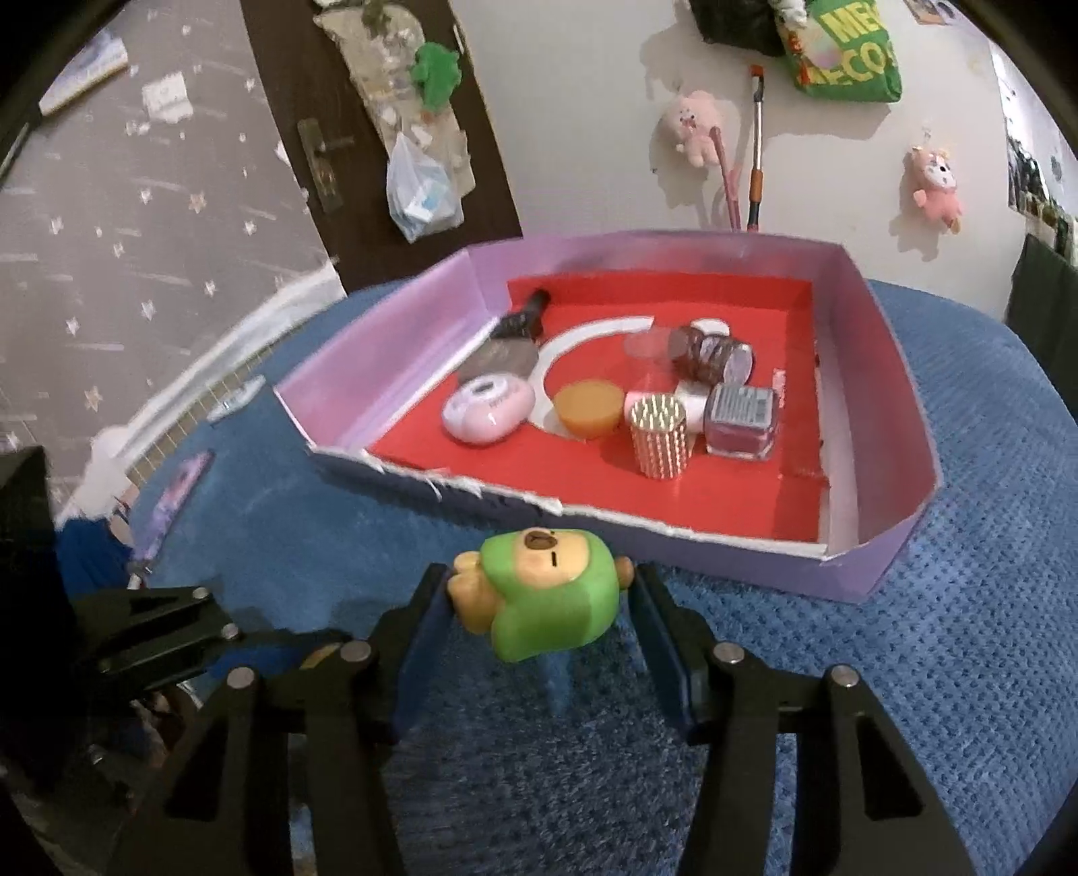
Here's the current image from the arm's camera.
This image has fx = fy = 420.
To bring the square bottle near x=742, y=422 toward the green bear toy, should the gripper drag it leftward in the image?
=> yes
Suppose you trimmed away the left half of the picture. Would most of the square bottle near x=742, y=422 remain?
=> yes
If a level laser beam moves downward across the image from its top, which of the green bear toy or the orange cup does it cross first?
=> the orange cup
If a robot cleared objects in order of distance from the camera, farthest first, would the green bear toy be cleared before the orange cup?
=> no
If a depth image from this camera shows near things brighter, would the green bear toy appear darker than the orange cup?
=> no
